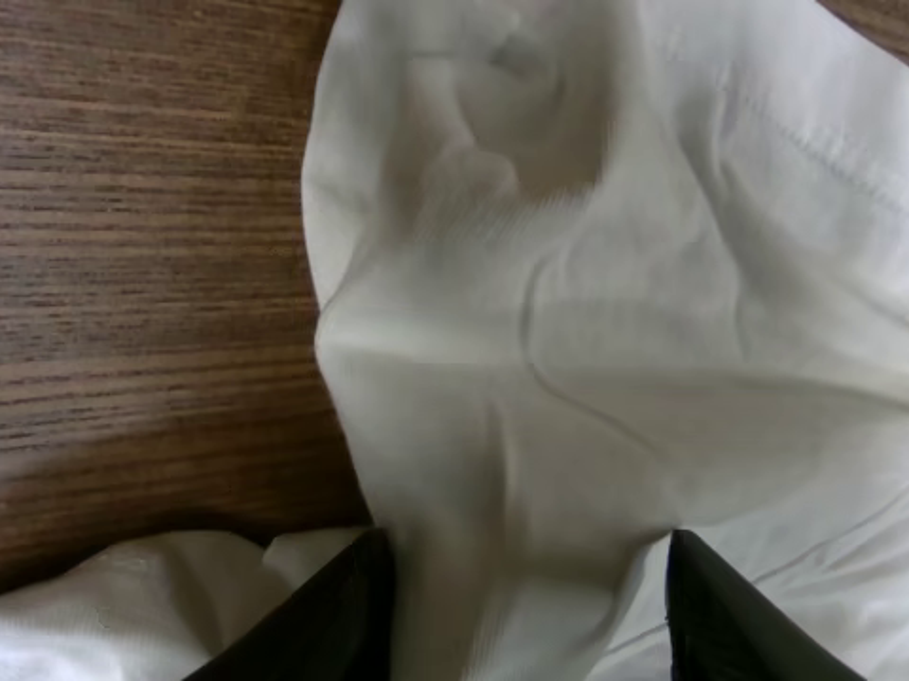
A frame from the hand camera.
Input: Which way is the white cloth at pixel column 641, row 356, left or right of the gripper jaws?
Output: To reach the white cloth at pixel column 641, row 356, the hand has to go right.
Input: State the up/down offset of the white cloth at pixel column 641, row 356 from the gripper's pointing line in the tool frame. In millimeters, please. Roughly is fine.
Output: In the wrist camera image, the vertical offset of the white cloth at pixel column 641, row 356 from the gripper's pointing line is 15 mm up.
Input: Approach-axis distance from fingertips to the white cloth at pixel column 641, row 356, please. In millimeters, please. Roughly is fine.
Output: The fingertips would draw level with the white cloth at pixel column 641, row 356 after a forward move of 40 mm.
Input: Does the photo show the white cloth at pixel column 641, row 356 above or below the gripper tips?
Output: In the photo, the white cloth at pixel column 641, row 356 is above the gripper tips.
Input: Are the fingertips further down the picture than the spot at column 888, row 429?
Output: Yes.
